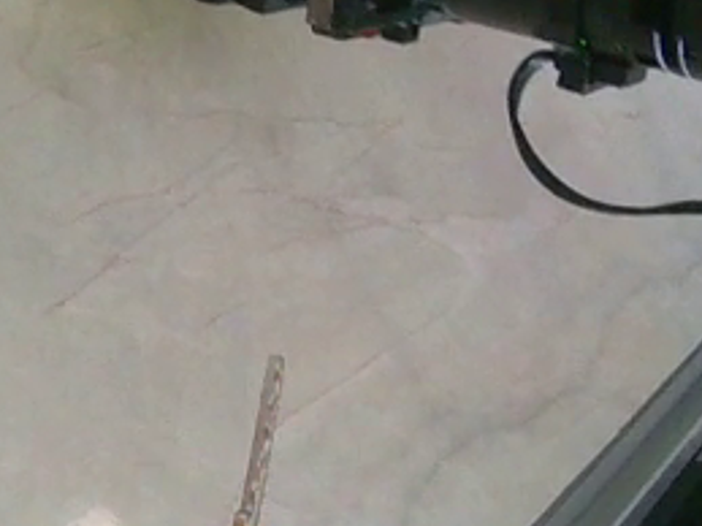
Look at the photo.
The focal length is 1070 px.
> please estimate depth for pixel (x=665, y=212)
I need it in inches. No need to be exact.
20 in
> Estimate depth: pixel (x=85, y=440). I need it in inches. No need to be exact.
11 in
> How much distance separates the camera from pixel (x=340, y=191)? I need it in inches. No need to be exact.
14 in
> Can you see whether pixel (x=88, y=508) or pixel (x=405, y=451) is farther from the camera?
pixel (x=405, y=451)
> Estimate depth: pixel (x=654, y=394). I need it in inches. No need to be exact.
20 in
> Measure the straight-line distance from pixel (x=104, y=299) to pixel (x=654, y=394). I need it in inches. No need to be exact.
12 in
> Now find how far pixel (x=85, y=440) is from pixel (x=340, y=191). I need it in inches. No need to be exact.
5 in
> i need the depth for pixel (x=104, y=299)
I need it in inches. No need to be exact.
11 in
